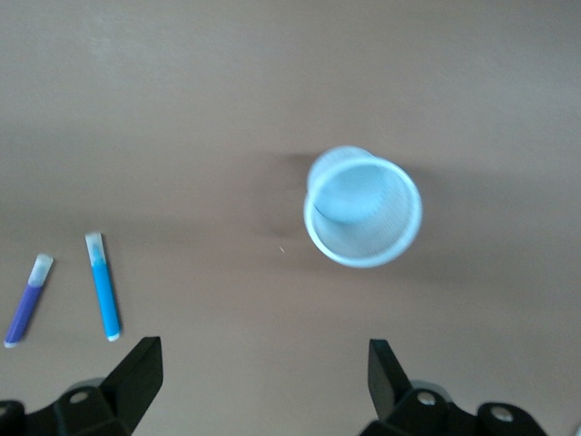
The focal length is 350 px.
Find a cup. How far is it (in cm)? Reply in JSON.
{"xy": [361, 213], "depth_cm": 37.1}
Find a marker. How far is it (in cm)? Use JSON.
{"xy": [100, 268], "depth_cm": 39.2}
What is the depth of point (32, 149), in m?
0.360
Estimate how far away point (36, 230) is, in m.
0.387
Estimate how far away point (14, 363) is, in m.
0.440
